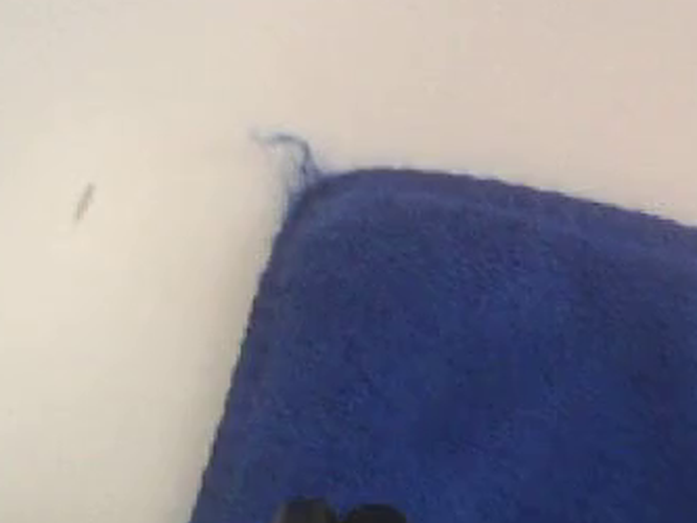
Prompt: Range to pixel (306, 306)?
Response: Approx. 0.161m

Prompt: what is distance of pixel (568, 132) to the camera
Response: Approx. 0.175m

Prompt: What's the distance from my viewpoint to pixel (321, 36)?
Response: Approx. 0.182m

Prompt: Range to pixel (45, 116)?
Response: Approx. 0.180m

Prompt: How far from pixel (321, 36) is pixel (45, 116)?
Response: Approx. 0.050m

